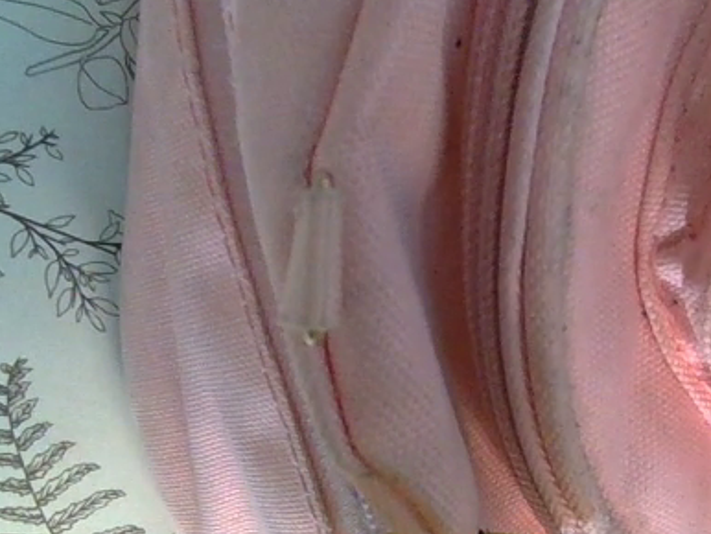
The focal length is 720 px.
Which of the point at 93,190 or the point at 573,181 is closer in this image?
the point at 573,181

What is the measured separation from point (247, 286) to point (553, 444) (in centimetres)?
5.2

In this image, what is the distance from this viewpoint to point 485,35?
0.294 feet

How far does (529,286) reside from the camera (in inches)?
3.58

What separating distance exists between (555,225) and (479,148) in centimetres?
1.4

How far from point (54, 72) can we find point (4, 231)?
28 millimetres

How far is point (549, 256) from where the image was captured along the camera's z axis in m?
0.09

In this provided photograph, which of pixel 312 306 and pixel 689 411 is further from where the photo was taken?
pixel 689 411

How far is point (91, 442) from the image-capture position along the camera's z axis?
0.466 feet

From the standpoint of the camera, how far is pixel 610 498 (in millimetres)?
101

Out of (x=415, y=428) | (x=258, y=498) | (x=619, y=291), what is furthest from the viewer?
(x=258, y=498)

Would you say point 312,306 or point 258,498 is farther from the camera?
point 258,498

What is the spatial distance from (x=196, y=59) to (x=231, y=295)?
3.5 cm

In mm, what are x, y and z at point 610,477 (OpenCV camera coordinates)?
(38, 31, 101)

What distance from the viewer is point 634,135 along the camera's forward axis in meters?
0.10

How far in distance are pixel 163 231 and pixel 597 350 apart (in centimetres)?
7.2

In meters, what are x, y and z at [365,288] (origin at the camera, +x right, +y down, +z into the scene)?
(0.001, 0.002, 0.081)

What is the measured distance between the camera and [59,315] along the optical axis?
0.447 ft

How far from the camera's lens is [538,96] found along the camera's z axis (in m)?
0.09

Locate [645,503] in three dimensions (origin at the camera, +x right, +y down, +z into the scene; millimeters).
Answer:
(44, 36, 104)

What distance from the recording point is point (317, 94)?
87mm

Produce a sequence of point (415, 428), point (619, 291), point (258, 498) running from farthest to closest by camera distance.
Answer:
point (258, 498)
point (619, 291)
point (415, 428)
